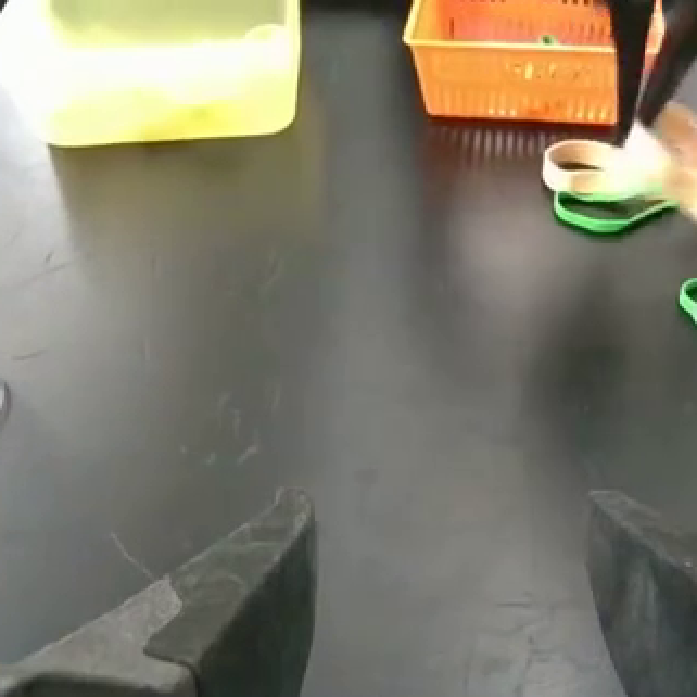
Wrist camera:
the orange basket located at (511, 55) distance along gripper axis (inches): 14.3
end effector lateral offset to the orange basket (inches; positive means right): +2.4
fingers-to-orange basket vertical offset, gripper frame (inches; use signs: + is down): -4.1
